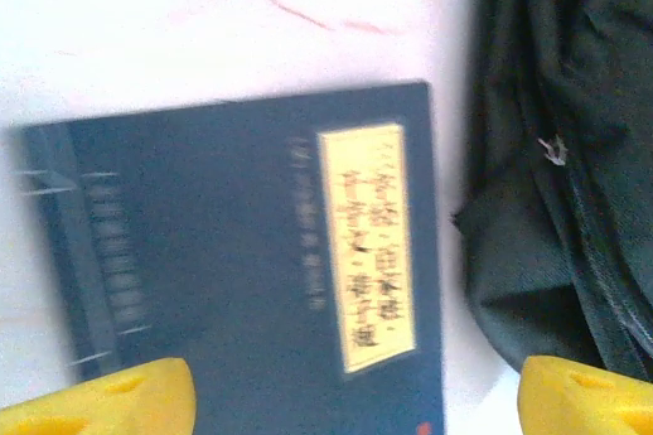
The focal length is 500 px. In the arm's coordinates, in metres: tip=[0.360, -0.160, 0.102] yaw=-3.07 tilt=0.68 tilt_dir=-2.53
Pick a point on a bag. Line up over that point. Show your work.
Bag: at (603, 221)
Where the gripper would land: (219, 288)
Gap right in the image ≈ 0.137 m
Gap up in the image ≈ 0.012 m
Image right, in the arm's axes = (cos(yaw), sin(yaw)) = (cos(-3.07), sin(-3.07)) = (-0.997, -0.072)
Image up, in the arm's axes = (-sin(yaw), cos(yaw)) = (0.072, -0.997)
Move = gap right · image right + gap up · image up = 0.137 · (-0.997, -0.072) + 0.012 · (0.072, -0.997) = (-0.136, -0.022) m
New position = tip + move = (0.360, -0.160) + (-0.136, -0.022) = (0.224, -0.182) m
Length of the move = √((-0.136)² + (-0.022)²) = 0.138 m
Already lined up (within 0.02 m)? 0.138 ≥ 0.02, so no
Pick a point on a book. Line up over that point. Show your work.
Book: at (250, 240)
Where the gripper would land: (219, 288)
Gap right in the image ≈ 0.010 m
Gap up in the image ≈ 0.014 m
Image right, in the arm's axes = (cos(yaw), sin(yaw)) = (cos(-3.07), sin(-3.07)) = (-0.997, -0.072)
Image up, in the arm's axes = (-sin(yaw), cos(yaw)) = (0.072, -0.997)
Move = gap right · image right + gap up · image up = 0.010 · (-0.997, -0.072) + 0.014 · (0.072, -0.997) = (-0.009, -0.015) m
New position = tip + move = (0.360, -0.160) + (-0.009, -0.015) = (0.351, -0.175) m
Length of the move = √((-0.009)² + (-0.015)²) = 0.017 m
Already lined up (within 0.02 m)? 0.017 < 0.02, so yes
